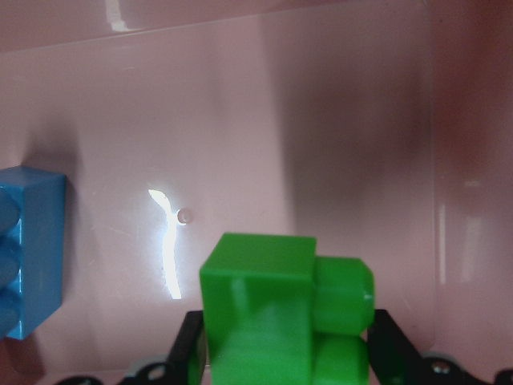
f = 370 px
Horizontally, the gripper falls on this side of the blue block at pixel (30, 192) in the photo: right
Taking the green block at pixel (276, 298) as reference, the blue block at pixel (30, 192) appears on the left side in the photo.
Pushing the green block at pixel (276, 298) to the blue block at pixel (30, 192) moves it, in depth from the camera, farther
Sliding the blue block at pixel (30, 192) over to the green block at pixel (276, 298) would move it in the image in this vertical direction: down.
